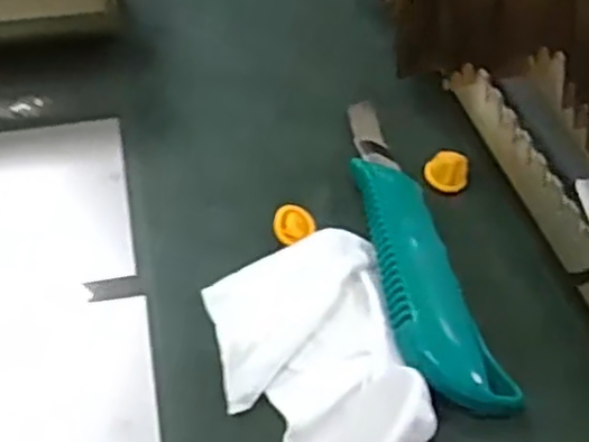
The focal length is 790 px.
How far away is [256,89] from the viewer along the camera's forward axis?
1.426ft

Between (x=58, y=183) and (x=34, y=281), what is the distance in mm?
55

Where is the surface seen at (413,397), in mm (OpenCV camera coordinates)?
(42, 63, 282)

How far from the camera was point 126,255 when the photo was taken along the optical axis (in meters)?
0.369

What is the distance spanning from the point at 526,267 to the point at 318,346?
0.113 m

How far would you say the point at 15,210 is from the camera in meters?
0.380

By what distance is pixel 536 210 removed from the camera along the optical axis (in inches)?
14.11

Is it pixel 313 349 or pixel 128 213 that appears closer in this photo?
pixel 313 349

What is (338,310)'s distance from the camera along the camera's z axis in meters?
0.346

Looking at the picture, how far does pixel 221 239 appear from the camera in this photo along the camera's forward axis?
37.4 centimetres

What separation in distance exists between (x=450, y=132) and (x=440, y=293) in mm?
111

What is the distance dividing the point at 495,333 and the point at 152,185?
17.8 centimetres

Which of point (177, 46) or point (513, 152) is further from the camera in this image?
point (177, 46)

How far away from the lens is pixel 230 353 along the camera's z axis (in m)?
0.323

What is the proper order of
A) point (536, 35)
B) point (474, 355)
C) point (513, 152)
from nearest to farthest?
1. point (474, 355)
2. point (513, 152)
3. point (536, 35)

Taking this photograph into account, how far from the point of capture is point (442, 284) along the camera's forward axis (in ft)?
1.133

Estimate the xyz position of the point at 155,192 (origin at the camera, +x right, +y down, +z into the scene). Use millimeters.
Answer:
(-68, -14, 388)

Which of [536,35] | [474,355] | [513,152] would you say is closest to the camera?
[474,355]

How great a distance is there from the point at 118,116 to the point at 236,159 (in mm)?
67

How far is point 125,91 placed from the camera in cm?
42.3

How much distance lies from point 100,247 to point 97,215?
18mm

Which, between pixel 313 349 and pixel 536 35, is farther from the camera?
pixel 536 35

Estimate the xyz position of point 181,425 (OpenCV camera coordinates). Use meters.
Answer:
(-0.046, 0.083, 0.319)
